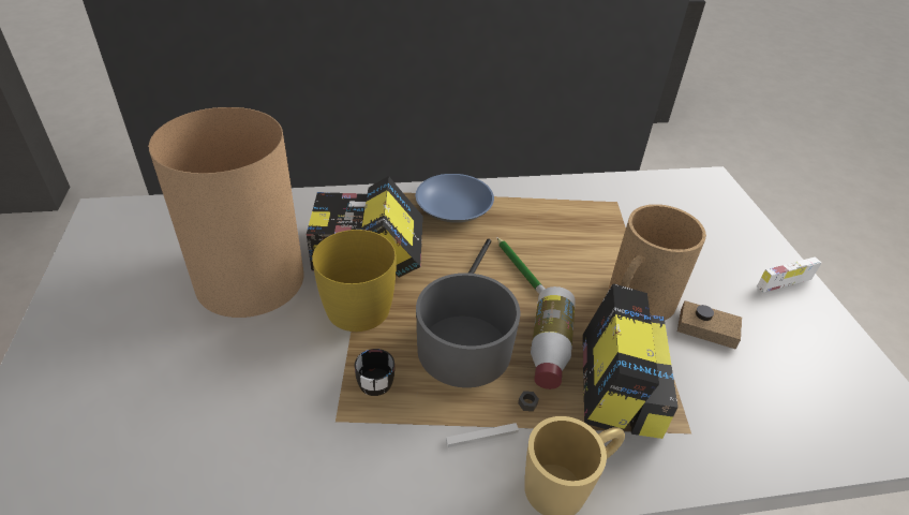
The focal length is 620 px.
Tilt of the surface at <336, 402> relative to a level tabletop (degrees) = 1 deg
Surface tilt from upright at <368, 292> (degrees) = 1 deg
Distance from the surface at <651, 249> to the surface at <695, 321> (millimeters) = 125 mm
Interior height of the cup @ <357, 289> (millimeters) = 84 mm
